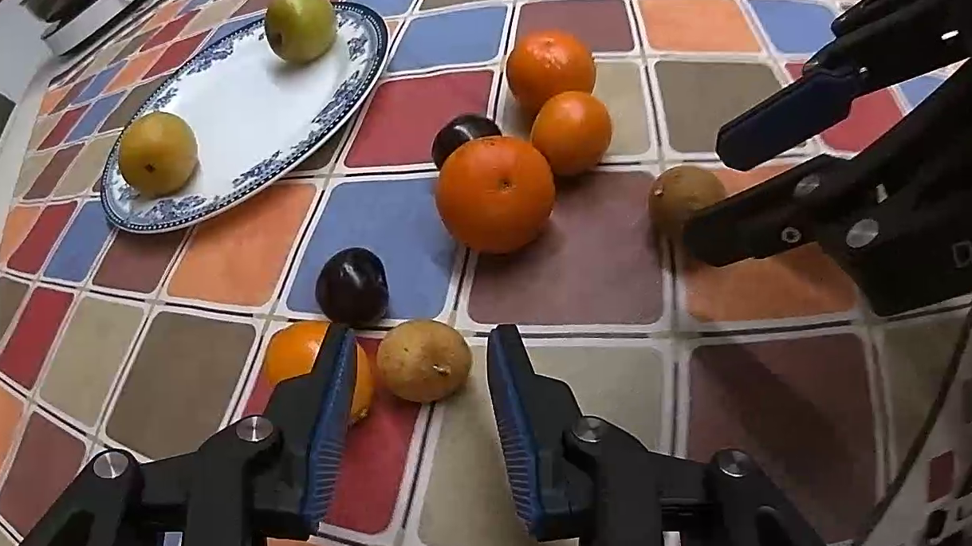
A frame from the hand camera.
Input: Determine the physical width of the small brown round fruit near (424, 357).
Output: 2.8 cm.
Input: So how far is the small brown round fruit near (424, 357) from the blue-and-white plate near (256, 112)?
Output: 21.5 cm.
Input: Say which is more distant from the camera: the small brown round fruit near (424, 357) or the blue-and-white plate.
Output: The blue-and-white plate.
